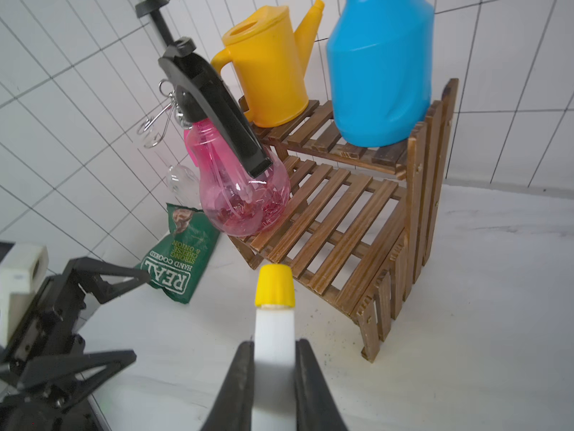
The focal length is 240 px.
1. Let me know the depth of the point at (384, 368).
36.7 cm
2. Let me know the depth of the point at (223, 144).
29.8 cm
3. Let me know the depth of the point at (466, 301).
39.5 cm
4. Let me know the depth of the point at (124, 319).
57.5 cm
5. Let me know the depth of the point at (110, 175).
65.1 cm
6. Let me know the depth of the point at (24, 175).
50.8 cm
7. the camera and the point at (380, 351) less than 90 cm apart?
yes
